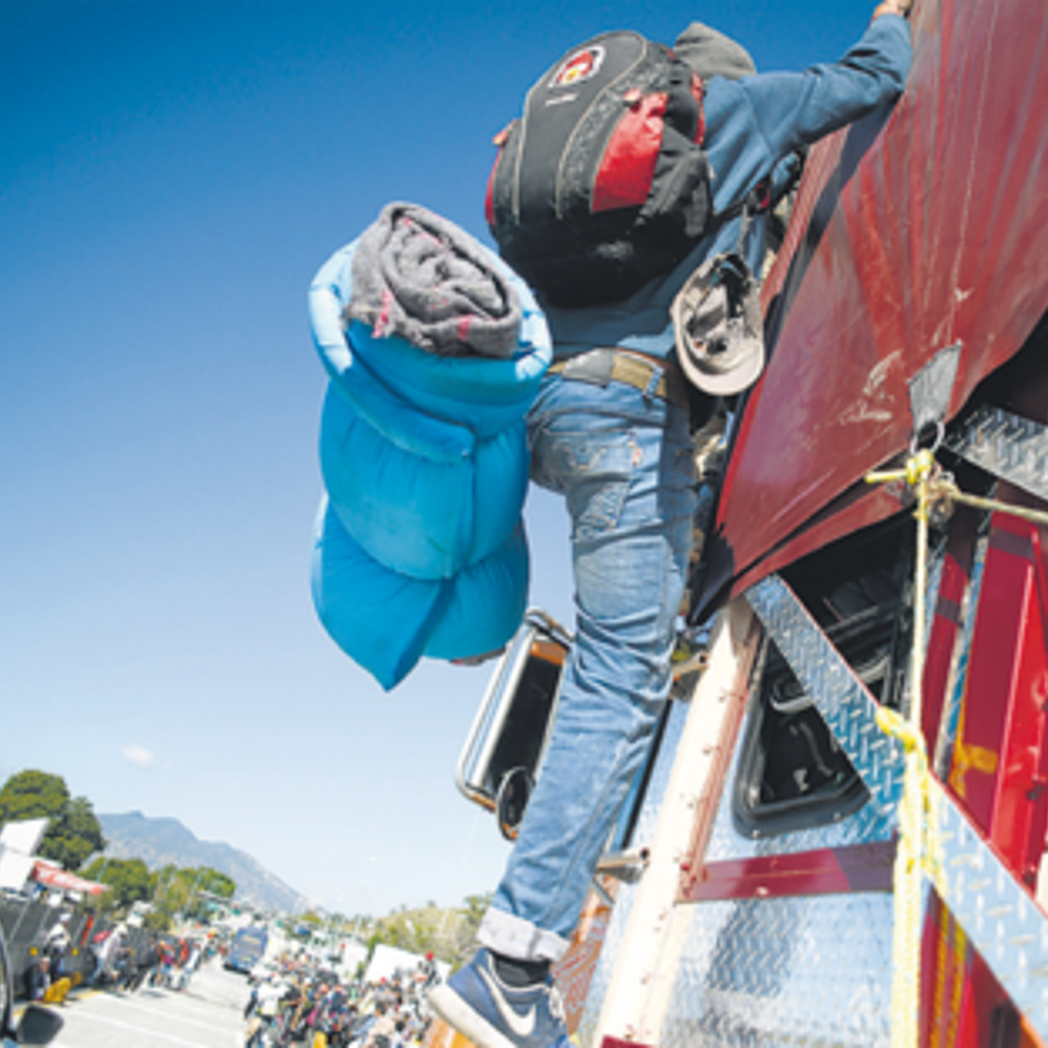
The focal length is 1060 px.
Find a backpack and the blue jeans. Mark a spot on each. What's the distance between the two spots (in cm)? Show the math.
Backpack: at (604, 172), depth ≈ 163.4 cm
Blue jeans: at (607, 644), depth ≈ 165.1 cm
Offset across the image ≈ 73.1 cm
Depth offset = 165.1 - 163.4 = 1.7 cm
Straight-line distance = √(offset across the image² + depth offset²) = √(73.1² + 1.7²) = 73.1 cm
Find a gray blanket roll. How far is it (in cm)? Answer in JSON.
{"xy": [433, 286], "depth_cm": 145.1}
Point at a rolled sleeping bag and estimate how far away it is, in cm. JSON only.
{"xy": [420, 487], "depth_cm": 175.8}
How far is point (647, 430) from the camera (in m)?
1.750
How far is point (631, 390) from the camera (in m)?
1.745
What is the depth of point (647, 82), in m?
1.675
